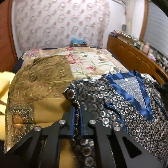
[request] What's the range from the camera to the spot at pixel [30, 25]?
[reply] 42.9 in or so.
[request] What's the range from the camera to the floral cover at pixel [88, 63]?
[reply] 36.3 in or so.
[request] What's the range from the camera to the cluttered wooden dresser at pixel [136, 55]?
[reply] 48.7 in or so.
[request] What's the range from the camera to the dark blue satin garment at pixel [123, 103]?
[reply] 8.4 in or so.
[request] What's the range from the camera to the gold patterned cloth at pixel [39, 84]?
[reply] 6.1 in or so.
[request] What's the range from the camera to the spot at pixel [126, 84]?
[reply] 11.3 in or so.
